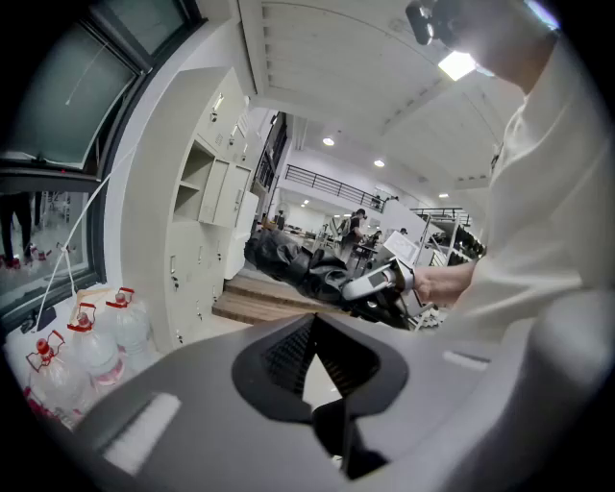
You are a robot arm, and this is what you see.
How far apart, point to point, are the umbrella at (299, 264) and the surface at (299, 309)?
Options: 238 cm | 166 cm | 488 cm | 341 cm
166 cm
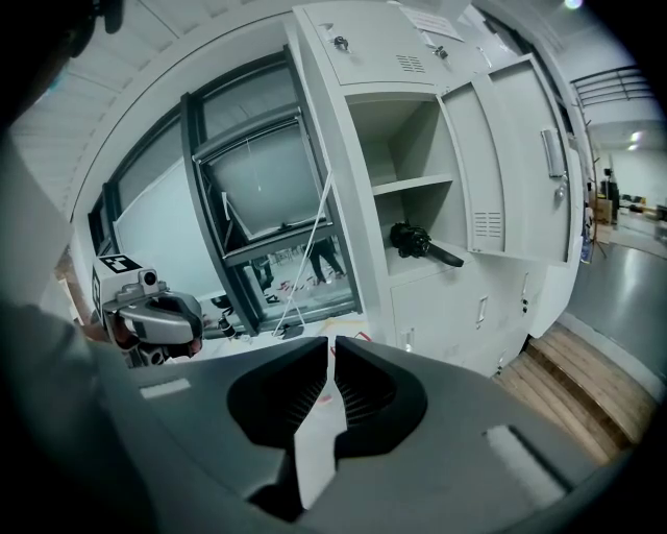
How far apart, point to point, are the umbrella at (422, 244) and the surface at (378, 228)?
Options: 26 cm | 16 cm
16 cm
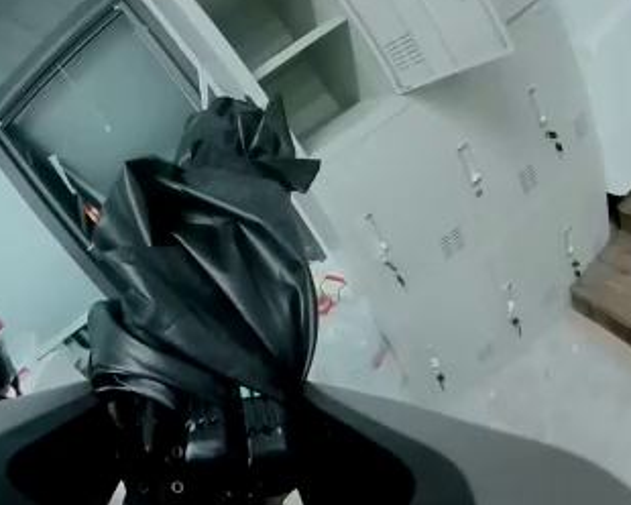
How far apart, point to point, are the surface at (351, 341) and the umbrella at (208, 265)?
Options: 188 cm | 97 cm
97 cm
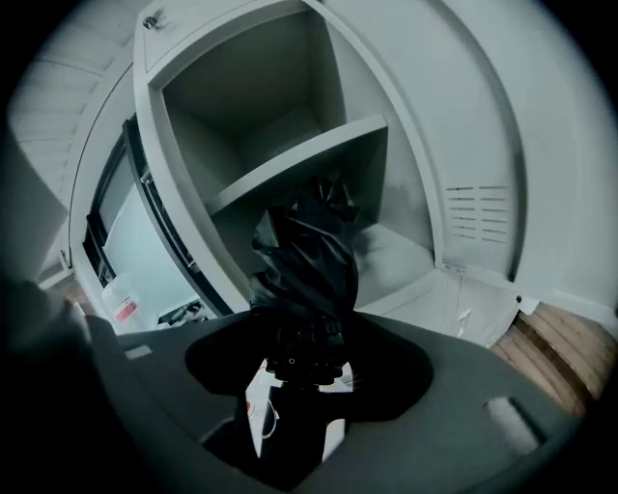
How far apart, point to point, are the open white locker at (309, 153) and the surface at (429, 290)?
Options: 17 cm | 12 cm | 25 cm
25 cm
